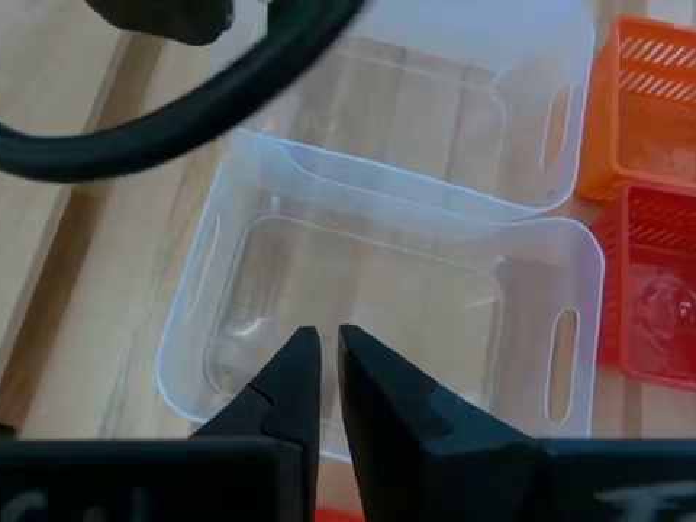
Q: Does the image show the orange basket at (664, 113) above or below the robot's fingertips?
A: above
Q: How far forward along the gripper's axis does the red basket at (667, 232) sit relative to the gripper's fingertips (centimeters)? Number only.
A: 19.7
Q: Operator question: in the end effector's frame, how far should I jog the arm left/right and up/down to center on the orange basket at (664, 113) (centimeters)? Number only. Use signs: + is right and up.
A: (27.5, 4.4)
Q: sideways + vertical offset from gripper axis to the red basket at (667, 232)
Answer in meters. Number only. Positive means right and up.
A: (0.240, -0.028)
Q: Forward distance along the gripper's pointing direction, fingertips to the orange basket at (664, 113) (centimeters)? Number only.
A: 27.2
